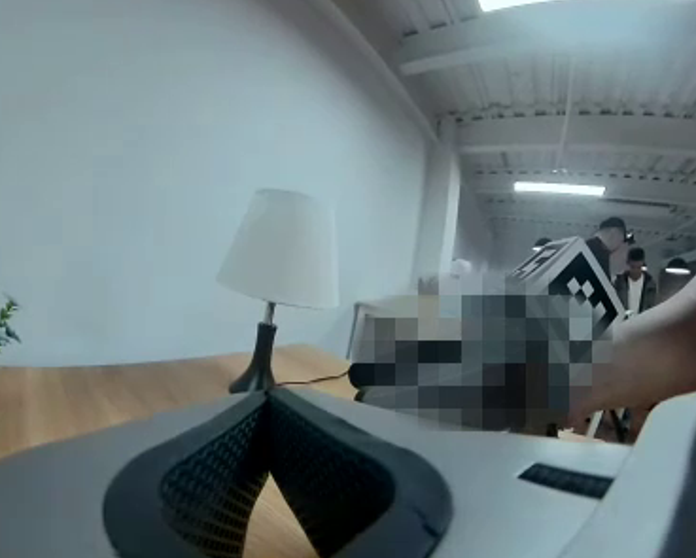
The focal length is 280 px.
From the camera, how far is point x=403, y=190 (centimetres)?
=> 206.0 centimetres
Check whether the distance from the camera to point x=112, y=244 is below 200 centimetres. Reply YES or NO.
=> YES
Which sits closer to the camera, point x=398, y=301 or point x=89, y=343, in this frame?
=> Point x=89, y=343
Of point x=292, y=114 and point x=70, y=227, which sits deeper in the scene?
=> Point x=292, y=114
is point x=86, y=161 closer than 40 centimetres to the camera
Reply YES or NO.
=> NO
